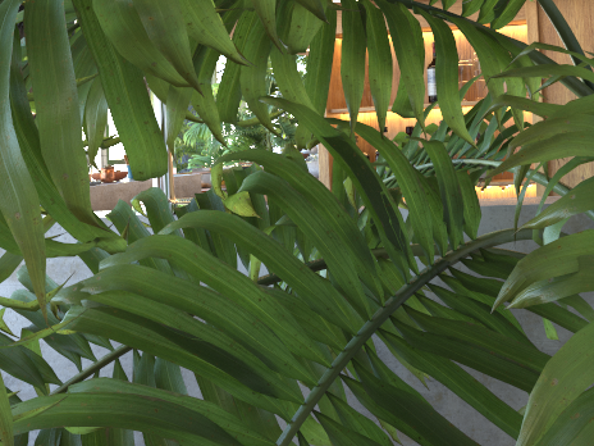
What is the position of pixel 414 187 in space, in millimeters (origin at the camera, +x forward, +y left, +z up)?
(1612, -165, 49)

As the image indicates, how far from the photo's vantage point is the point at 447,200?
1641 millimetres

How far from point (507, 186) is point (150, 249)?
4.17 m

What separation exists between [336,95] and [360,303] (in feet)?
13.9

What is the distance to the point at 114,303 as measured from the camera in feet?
4.49

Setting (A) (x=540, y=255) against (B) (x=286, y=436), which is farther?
(B) (x=286, y=436)

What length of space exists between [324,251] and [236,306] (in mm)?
158

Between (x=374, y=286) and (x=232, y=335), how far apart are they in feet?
0.75

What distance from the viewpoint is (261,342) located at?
137 centimetres

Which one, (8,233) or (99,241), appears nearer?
(8,233)

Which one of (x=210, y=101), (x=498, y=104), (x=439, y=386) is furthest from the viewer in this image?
(x=439, y=386)

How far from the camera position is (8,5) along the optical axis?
963 millimetres

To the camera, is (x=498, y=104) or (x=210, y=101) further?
(x=210, y=101)

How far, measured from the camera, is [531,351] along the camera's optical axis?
143cm

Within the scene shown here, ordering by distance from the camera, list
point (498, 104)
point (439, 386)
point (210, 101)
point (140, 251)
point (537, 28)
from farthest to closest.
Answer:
point (537, 28) > point (439, 386) > point (210, 101) > point (140, 251) > point (498, 104)

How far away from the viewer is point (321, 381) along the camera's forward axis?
54.7 inches

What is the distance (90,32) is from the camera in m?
0.97

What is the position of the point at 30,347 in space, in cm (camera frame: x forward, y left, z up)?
(213, 47, -21)

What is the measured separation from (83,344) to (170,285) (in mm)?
603

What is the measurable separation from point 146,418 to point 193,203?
2.53 feet

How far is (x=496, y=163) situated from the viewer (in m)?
2.40

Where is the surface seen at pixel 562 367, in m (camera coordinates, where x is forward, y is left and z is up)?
(0.87, -0.20, -0.11)

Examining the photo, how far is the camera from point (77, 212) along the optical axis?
88 centimetres
